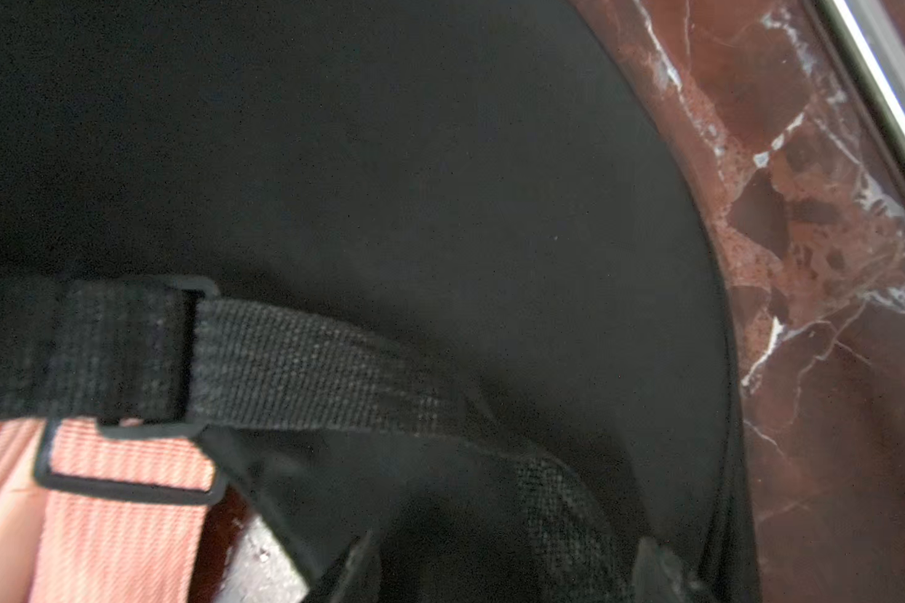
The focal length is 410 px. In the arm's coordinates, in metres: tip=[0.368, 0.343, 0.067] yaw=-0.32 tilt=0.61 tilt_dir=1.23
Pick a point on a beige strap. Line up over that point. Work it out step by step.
Beige strap: at (117, 554)
Going straight down, the gripper lands at: (503, 491)
Gap right in the picture ~ -0.114 m
Gap up in the picture ~ -0.012 m
Picture right, in the arm's axes = (cos(yaw), sin(yaw)) = (cos(-0.32), sin(-0.32)) = (0.949, -0.315)
Picture up, in the arm's axes = (-sin(yaw), cos(yaw)) = (0.315, 0.949)
Move = gap right * picture right + gap up * picture up = -0.114 * (0.949, -0.315) + (-0.012) * (0.315, 0.949) = (-0.112, 0.025) m
Target = tip + move = (0.368, 0.343) + (-0.112, 0.025) = (0.256, 0.368) m
Length of the move = sqrt((-0.112)**2 + 0.025**2) = 0.115 m
Lined up before the move (within 0.02 m)? 0.115 >= 0.02, so no
